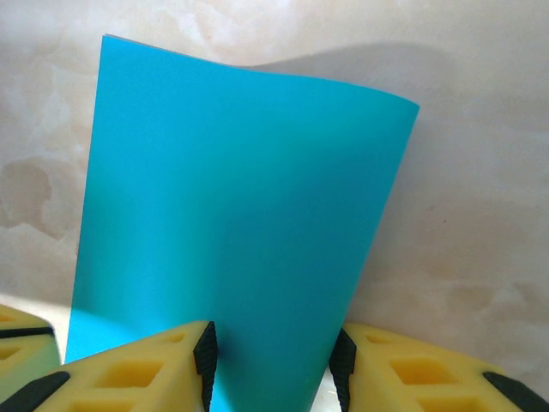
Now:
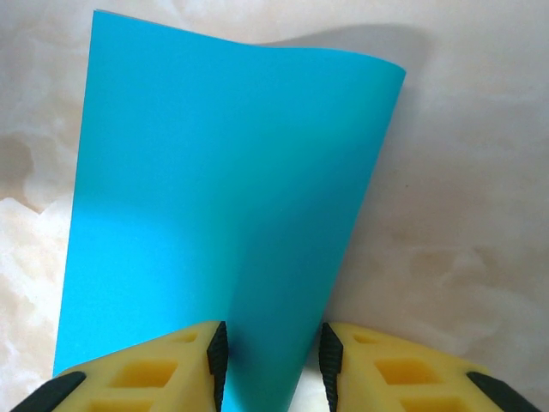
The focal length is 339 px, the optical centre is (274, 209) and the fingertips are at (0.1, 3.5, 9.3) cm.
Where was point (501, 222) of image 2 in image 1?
[542, 259]
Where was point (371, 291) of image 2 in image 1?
[406, 324]
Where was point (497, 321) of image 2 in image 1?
[537, 357]
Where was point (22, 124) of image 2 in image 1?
[40, 149]
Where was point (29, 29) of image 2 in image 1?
[47, 55]
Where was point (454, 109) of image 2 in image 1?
[488, 141]
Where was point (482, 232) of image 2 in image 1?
[522, 268]
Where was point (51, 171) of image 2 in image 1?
[71, 197]
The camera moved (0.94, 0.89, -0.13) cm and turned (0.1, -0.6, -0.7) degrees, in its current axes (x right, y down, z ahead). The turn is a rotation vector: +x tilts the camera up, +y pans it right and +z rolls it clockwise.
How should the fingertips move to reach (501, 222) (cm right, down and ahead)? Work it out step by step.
In image 1: (542, 259)
Lens distortion: small
With the camera's turn undone = (542, 259) rotated by (-0.1, 0.6, 0.7) degrees = (547, 263)
Disparity in x = 547 - 501 = 46 px
Pixels from centre = 547 - 274 = 273 px
Depth = (focal length * move right - pixels from centre * move ahead) / disparity = (339 * 0.94 - 273 * (-0.13)) / 46 = (318.66 - (-35.49)) / 46 = 354.15 / 46 = 7.7 cm
Right of the camera = (x - centre x) * depth / focal length = (501 - 274) * 7.7 / 339 = 5.2 cm
Down from the camera = (y - centre y) * depth / focal length = (222 - 209) * 7.7 / 339 = 0.3 cm
Offset = (right, down, depth) - fingertips = (5.2, 0.3, 7.7) - (0.1, 3.5, 9.3) = (5.1, -3.2, -1.6) cm
Between the fingers? no
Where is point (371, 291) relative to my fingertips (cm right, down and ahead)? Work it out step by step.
In image 1: (406, 324)
Lens distortion: small
With the camera's turn undone = (406, 324) rotated by (-0.1, 0.6, 0.7) degrees = (409, 327)
Disparity in x = 409 - 371 = 38 px
Pixels from centre = 409 - 274 = 135 px
Depth = (focal length * move right - pixels from centre * move ahead) / disparity = (339 * 0.94 - 135 * (-0.13)) / 38 = (318.66 - (-17.55)) / 38 = 336.21 / 38 = 8.8 cm
Right of the camera = (x - centre x) * depth / focal length = (371 - 274) * 8.8 / 339 = 2.5 cm
Down from the camera = (y - centre y) * depth / focal length = (291 - 209) * 8.8 / 339 = 2.1 cm
Offset = (right, down, depth) - fingertips = (2.5, 2.1, 8.8) - (0.1, 3.5, 9.3) = (2.4, -1.4, -0.5) cm
Between the fingers? maybe
